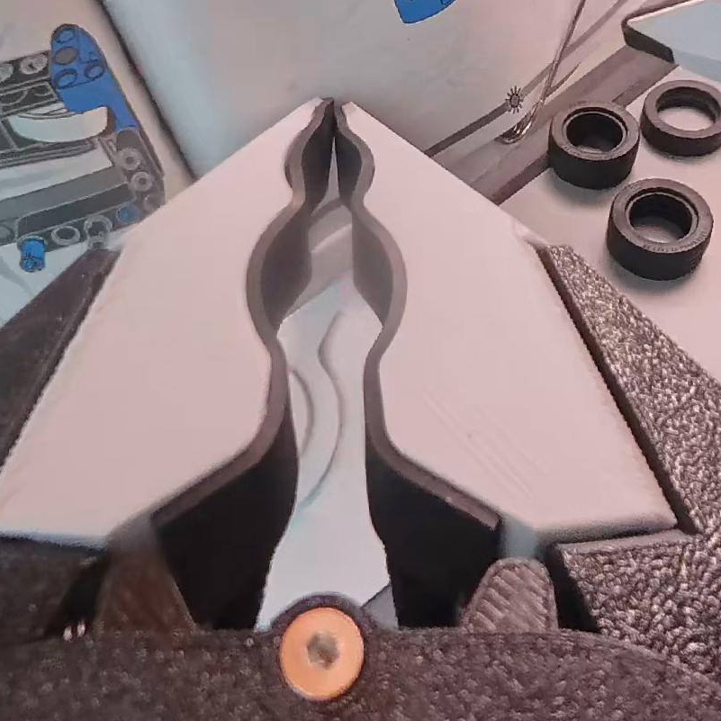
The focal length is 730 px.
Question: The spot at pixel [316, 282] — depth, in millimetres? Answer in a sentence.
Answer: By my estimate, the spot at pixel [316, 282] is 159 millimetres from the camera.

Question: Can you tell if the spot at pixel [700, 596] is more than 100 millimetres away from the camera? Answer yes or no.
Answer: No.

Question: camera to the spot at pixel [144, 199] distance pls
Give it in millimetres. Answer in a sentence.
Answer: The spot at pixel [144, 199] has a depth from the camera of 129 millimetres.

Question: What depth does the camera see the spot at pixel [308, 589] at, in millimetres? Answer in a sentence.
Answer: The depth of the spot at pixel [308, 589] is 297 millimetres.

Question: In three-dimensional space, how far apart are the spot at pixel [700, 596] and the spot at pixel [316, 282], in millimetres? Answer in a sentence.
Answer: The distance separating the spot at pixel [700, 596] and the spot at pixel [316, 282] is roughly 107 millimetres.

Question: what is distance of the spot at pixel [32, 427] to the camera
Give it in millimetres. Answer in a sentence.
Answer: The z-distance from the camera to the spot at pixel [32, 427] is 76 millimetres.

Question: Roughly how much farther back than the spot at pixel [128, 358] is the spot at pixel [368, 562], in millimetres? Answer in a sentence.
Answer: The depth of the spot at pixel [368, 562] exceeds that of the spot at pixel [128, 358] by 216 millimetres.

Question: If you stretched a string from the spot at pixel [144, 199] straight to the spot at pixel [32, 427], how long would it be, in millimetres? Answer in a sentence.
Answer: The vector from the spot at pixel [144, 199] to the spot at pixel [32, 427] has a length of 65 millimetres.

